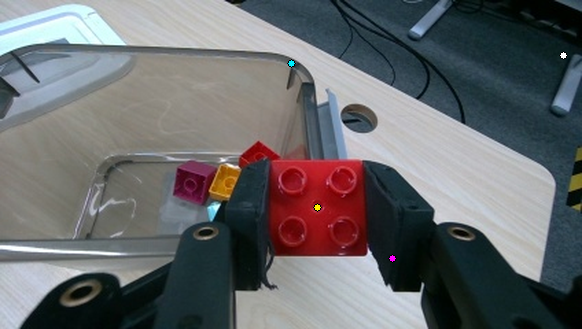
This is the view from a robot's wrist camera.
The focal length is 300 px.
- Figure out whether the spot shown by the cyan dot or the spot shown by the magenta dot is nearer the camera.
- The spot shown by the magenta dot
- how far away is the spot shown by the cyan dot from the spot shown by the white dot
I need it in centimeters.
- Roughly 213.5 cm
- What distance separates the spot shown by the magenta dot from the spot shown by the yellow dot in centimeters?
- Roughly 2.8 cm
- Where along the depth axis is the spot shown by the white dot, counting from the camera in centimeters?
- Roughly 165.2 cm
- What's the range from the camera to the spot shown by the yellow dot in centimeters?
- Roughly 9.6 cm
